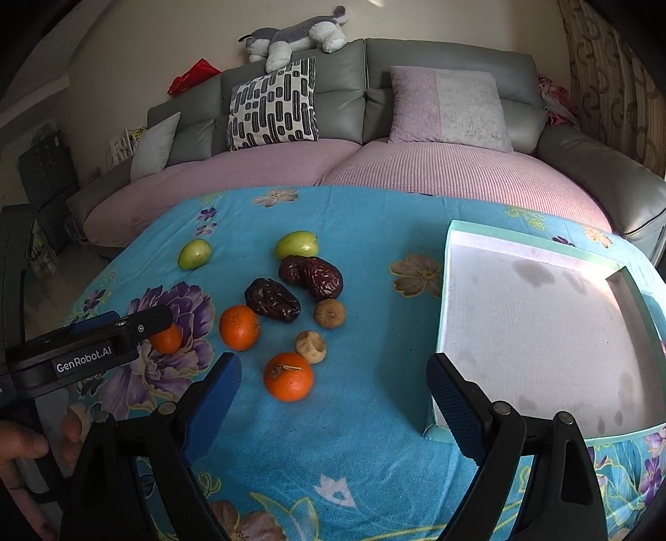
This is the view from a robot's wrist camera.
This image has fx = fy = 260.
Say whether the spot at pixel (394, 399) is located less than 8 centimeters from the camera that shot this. No.
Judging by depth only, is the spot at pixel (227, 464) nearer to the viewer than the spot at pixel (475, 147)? Yes.
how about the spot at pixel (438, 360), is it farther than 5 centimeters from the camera Yes.
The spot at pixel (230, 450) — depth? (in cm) Roughly 14.1 centimeters.
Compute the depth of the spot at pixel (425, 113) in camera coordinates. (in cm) Roughly 61.0 centimeters.
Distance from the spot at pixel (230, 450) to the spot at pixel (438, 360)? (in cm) Roughly 14.9 centimeters.
